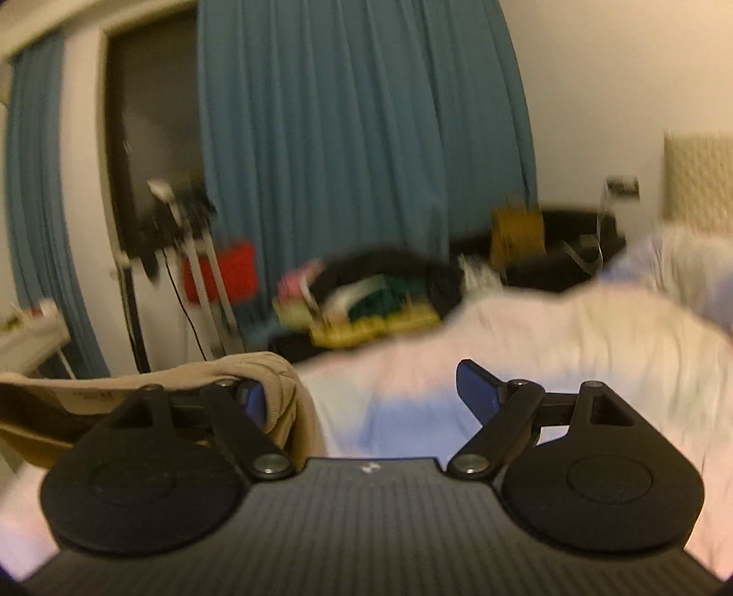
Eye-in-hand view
1. Give me the range from the camera to the surface at column 498, row 349. A rough figure will do. Answer in a sentence.
The depth is 0.6 meters.
2. Tell me the distance from the viewpoint to the pastel bedspread at column 573, row 339. A rough figure will do. Tell me briefly.
0.5 meters from the camera.
